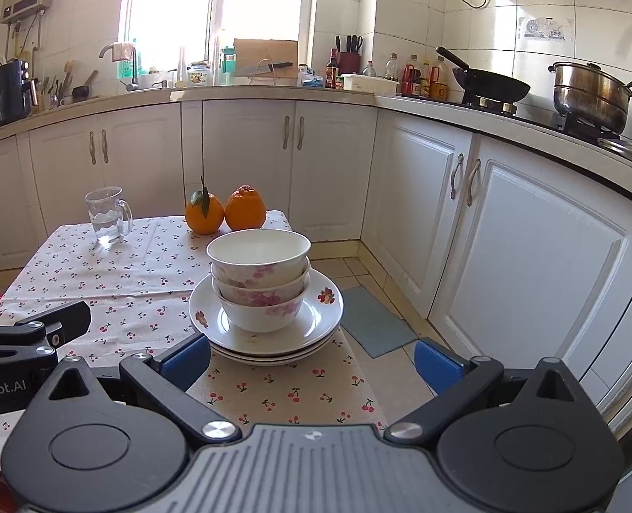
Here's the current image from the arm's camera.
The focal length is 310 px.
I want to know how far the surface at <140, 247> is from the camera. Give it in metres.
0.529
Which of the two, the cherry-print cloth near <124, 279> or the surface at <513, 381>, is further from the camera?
cherry-print cloth near <124, 279>
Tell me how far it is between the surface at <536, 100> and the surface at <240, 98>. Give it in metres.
1.180
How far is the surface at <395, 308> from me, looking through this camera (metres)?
1.303
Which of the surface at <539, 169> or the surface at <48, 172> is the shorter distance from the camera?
surface at <539, 169>
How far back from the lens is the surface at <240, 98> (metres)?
1.097
